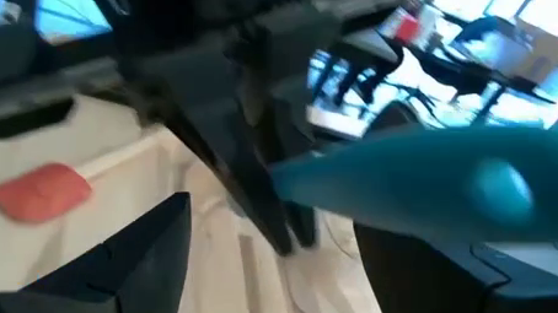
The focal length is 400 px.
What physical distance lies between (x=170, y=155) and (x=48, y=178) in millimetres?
171

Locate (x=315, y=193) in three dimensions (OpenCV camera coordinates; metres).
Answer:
(0.009, 0.010, 0.108)

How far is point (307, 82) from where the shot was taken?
148 millimetres

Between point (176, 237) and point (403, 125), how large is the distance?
0.585 metres

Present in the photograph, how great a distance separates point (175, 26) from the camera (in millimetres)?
133

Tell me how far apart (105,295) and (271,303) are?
39.7cm

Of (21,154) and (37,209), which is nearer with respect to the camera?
(37,209)

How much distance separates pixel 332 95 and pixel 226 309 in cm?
299.8

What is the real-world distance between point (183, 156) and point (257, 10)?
43.6cm

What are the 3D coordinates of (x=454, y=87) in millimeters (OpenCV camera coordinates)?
(1273, -508, 3010)

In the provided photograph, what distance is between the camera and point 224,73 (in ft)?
0.425

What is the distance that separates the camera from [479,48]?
112.99 inches

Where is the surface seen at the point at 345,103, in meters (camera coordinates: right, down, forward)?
(0.542, -0.438, 3.320)

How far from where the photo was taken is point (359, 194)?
91 mm

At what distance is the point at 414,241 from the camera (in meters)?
0.081

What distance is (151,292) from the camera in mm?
71

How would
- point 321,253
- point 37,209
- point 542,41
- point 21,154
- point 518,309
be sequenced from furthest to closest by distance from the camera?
point 542,41 > point 321,253 > point 21,154 > point 37,209 > point 518,309

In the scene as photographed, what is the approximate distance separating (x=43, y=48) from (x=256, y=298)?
1.183ft

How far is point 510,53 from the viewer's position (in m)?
2.743

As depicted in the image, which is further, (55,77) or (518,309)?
(55,77)

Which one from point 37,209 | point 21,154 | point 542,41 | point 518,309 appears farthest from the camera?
point 542,41

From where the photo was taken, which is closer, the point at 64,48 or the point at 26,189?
the point at 64,48

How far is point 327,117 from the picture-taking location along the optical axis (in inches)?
34.54
